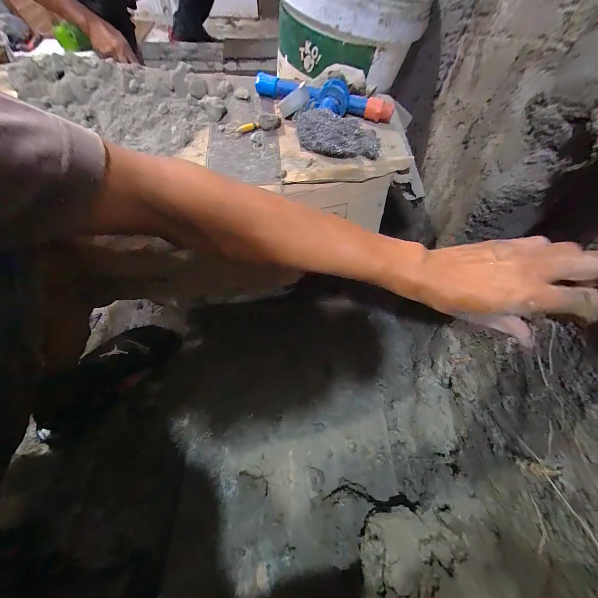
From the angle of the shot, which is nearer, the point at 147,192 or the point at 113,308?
the point at 147,192

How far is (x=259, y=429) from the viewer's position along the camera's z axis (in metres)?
0.500

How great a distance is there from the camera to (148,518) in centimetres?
42.1

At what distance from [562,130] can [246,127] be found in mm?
343

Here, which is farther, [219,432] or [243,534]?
[219,432]

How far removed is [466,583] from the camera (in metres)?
0.339

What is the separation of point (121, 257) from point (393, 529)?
1.762 feet

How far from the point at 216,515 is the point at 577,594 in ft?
1.477

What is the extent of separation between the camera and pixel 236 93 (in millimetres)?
409

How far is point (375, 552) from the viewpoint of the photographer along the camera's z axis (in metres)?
0.357

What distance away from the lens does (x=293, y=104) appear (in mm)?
373

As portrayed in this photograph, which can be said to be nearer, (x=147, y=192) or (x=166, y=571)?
(x=147, y=192)

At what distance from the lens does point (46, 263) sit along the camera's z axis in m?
0.310

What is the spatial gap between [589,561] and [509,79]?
54.5cm

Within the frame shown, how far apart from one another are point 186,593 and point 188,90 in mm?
743

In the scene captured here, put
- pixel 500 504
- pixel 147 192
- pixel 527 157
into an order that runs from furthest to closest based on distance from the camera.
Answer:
1. pixel 500 504
2. pixel 527 157
3. pixel 147 192

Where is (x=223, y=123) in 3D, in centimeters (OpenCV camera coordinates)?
(-11.0, -25.6, 37.8)

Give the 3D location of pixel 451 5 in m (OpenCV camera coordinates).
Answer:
(0.269, -0.519, 0.459)

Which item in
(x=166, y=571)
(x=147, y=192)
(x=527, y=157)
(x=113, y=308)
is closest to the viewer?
(x=147, y=192)

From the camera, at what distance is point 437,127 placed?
0.497 m

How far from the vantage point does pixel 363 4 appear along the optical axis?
1.441 feet

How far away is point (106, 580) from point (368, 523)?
1.246 ft

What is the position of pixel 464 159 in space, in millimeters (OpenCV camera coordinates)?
(269, -228, 423)
